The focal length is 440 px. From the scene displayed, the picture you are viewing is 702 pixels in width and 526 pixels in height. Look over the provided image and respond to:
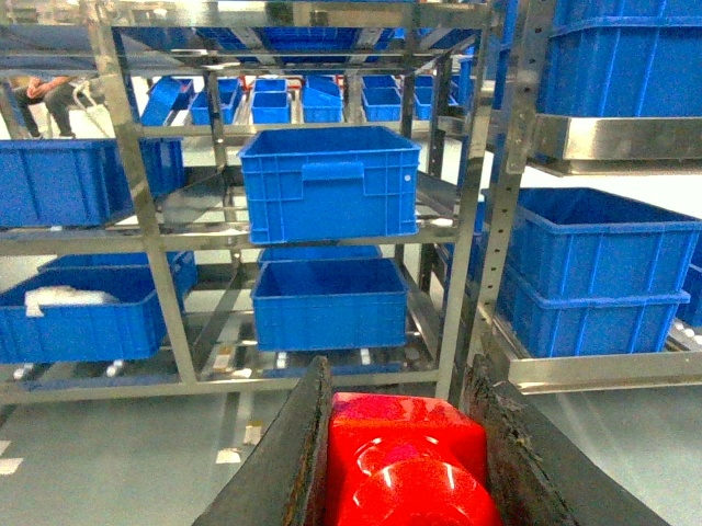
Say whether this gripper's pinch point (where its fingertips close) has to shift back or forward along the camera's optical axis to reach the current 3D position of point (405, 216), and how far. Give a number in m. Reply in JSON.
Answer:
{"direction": "forward", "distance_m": 0.723}

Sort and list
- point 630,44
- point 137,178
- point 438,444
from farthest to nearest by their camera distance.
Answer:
point 137,178, point 630,44, point 438,444

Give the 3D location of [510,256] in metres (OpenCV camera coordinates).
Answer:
(0.401, -0.044, 1.146)

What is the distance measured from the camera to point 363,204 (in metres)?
0.80

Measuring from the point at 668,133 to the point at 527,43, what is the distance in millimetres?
297

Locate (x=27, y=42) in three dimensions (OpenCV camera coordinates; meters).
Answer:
(-0.651, -0.462, 0.878)

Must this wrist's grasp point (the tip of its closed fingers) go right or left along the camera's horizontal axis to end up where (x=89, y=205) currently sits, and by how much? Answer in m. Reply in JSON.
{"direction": "left", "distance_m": 0.575}

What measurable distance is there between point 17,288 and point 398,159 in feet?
3.84

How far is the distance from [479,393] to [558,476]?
2.2cm

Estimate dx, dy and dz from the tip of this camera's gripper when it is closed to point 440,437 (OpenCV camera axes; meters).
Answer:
(0.007, 0.008, -0.019)

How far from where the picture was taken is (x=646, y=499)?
3.711 ft

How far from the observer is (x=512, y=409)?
0.251 feet

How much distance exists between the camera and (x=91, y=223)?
946 millimetres

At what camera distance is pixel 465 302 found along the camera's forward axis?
3.844 feet

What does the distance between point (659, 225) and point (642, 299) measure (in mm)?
178

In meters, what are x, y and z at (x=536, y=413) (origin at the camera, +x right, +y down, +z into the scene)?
(0.031, 0.024, 0.076)

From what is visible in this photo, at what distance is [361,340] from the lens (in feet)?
4.05

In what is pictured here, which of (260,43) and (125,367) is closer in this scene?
(260,43)

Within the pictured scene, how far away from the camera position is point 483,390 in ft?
0.28

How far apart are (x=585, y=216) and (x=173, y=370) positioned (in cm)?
128.4

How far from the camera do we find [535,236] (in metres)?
1.01

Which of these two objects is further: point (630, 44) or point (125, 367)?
point (125, 367)

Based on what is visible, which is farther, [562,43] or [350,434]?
[562,43]

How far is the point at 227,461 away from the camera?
48.17 inches

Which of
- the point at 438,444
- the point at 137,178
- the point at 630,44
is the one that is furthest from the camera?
the point at 137,178

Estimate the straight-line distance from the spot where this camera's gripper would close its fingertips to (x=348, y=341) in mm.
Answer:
1145

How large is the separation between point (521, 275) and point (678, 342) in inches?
18.67
